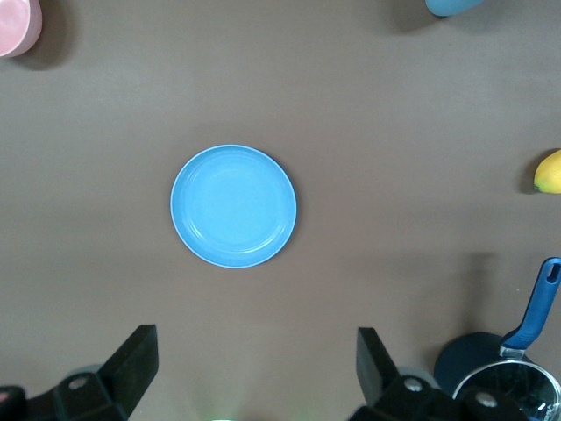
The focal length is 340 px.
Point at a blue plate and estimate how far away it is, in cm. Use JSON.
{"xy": [233, 205], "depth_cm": 55.1}
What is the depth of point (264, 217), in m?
0.553
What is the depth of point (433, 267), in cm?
56.7
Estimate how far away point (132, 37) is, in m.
0.502
